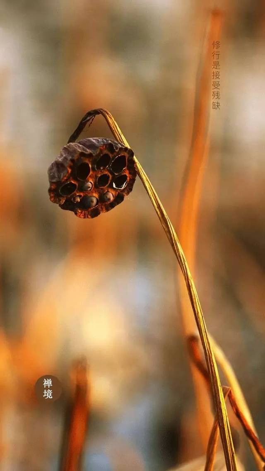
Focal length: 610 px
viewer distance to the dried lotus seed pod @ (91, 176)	53.2 cm
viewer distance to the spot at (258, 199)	79.3 cm
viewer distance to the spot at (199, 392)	76.9 cm
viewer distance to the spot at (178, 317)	77.2 cm
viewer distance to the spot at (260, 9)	77.9 cm
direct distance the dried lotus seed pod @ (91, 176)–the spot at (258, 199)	32.9 cm
